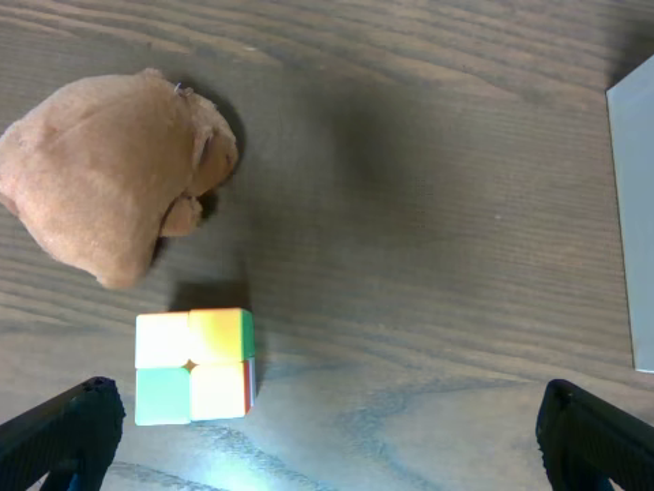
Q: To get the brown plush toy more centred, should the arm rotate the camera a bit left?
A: yes
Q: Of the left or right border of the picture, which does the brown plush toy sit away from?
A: right
